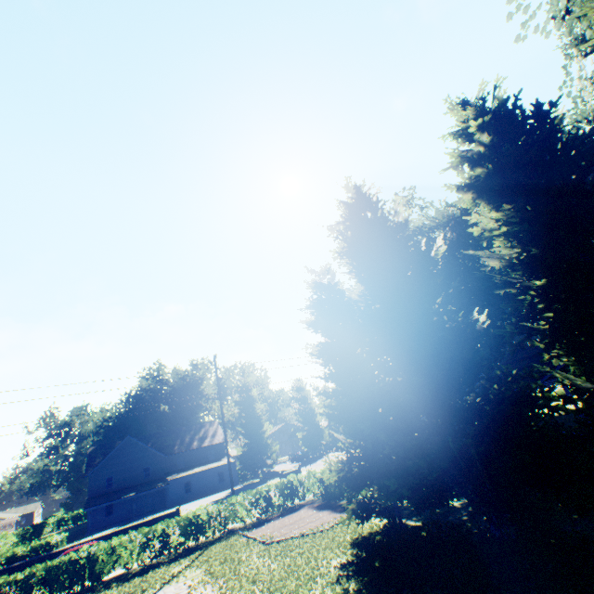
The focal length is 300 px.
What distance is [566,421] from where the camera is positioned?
934 inches

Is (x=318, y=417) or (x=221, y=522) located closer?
(x=221, y=522)

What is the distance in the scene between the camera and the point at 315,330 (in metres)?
14.5

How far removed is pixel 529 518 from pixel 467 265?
24058 millimetres

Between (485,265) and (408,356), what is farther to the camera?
(408,356)

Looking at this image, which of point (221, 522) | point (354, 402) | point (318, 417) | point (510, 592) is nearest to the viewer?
point (510, 592)

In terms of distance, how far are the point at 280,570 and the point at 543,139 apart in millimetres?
15987

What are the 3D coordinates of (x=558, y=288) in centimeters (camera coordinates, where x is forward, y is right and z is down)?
(672, 591, -20)

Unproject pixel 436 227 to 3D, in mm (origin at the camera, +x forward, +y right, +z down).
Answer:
(31047, 14602, -7228)

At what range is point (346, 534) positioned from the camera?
12.8 m

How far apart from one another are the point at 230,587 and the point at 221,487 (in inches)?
1629

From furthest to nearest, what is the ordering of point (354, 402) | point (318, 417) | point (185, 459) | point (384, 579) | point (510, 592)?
point (318, 417) → point (185, 459) → point (354, 402) → point (384, 579) → point (510, 592)

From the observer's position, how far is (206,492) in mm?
44875

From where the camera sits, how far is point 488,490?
8672mm

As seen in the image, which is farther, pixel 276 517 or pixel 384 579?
pixel 276 517

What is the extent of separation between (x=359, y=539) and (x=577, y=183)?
538 inches

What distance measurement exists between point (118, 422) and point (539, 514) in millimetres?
71666

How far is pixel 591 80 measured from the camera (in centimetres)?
1382

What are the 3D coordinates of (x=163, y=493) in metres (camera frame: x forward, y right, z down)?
(46.50, -20.85, 30.73)

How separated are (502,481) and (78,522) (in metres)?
80.6

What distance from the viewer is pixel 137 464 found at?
46.8 metres

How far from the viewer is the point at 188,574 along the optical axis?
13.4m

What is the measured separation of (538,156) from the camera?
6980mm
